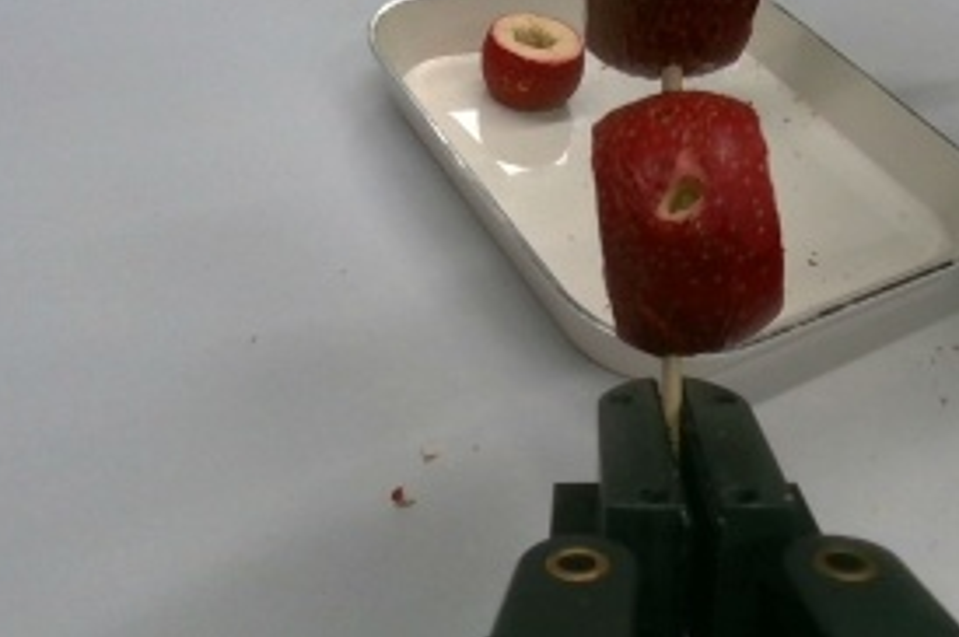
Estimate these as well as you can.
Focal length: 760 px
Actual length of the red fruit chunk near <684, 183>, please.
2.8 cm
